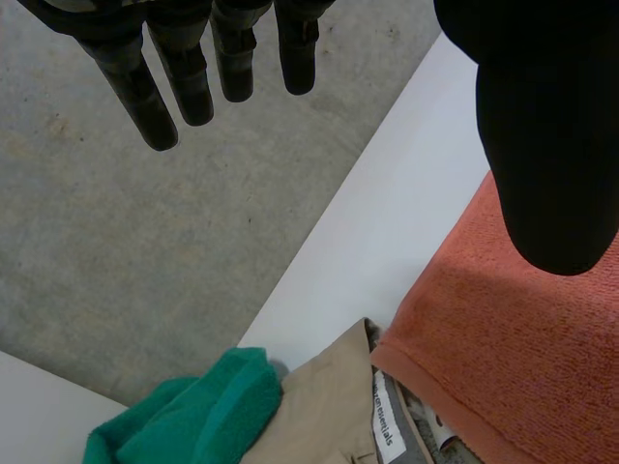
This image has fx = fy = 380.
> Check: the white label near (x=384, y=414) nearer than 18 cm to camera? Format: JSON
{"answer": false}
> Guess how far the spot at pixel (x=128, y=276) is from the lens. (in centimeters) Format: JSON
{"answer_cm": 59.3}
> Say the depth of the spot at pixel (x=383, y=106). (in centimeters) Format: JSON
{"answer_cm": 68.4}
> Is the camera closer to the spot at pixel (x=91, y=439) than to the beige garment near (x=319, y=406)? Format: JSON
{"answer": false}
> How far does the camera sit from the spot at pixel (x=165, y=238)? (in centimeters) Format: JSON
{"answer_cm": 60.3}
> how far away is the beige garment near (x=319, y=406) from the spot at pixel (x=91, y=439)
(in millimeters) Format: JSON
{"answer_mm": 317}
